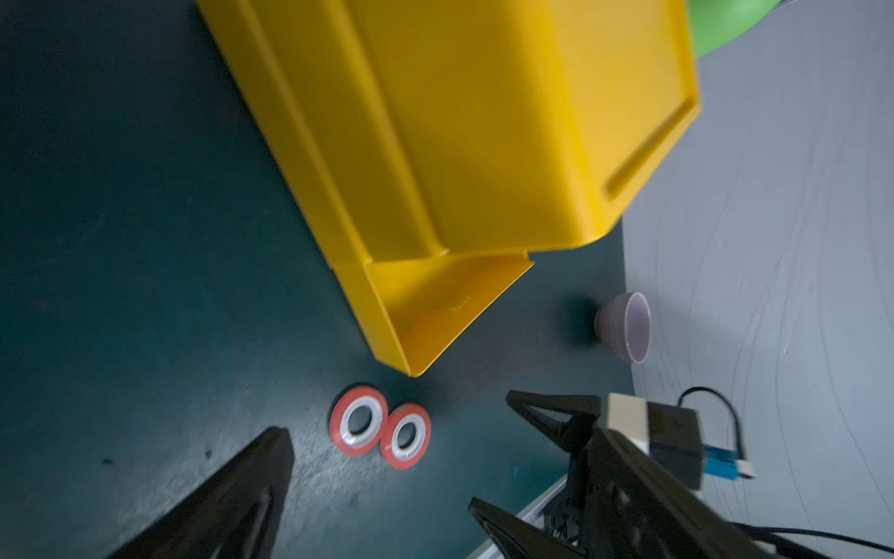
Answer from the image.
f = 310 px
(1) What's the left-right and up-down distance between where the gripper is pointing and the red tape roll @ (405, 457), in centimeters? Leave out the unit. Use signs: + is right and up.
Solution: [-3.5, -19.2]
(2) Give the along-axis distance from the fingertip plane to the red tape roll @ (405, 457). (Unit: centimeters) Leave out the unit.
Solution: 12.7
